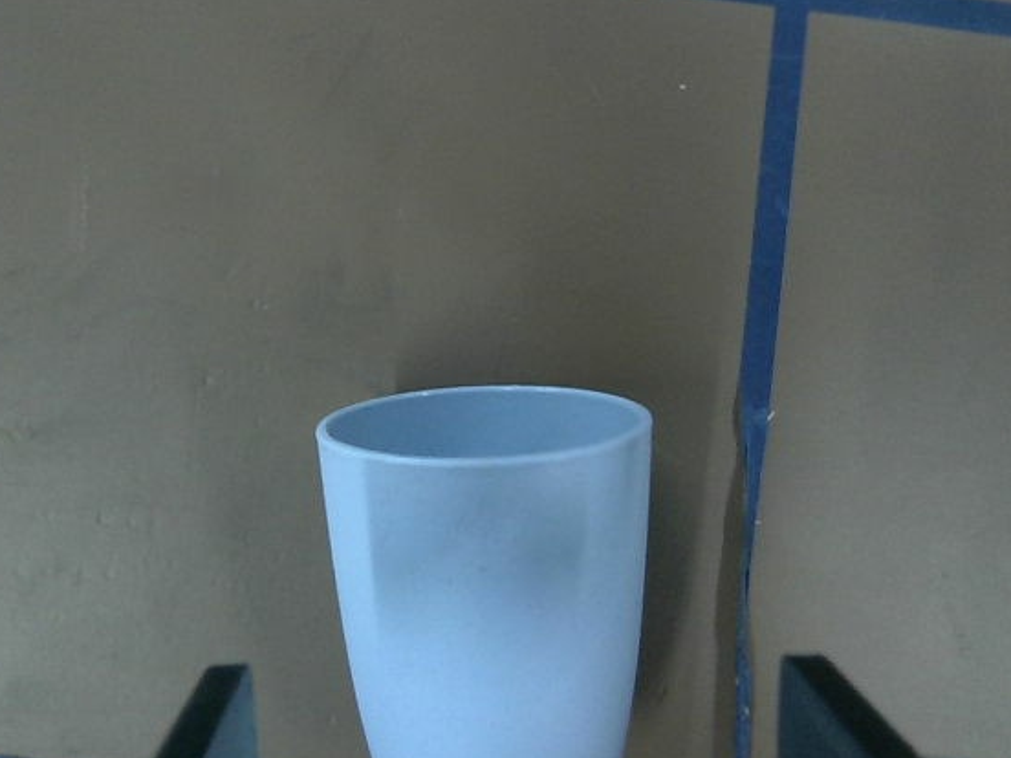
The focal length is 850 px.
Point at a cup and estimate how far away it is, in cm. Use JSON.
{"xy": [486, 506], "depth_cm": 17.2}
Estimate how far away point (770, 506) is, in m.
0.250
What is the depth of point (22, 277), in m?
0.232
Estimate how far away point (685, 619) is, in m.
0.251
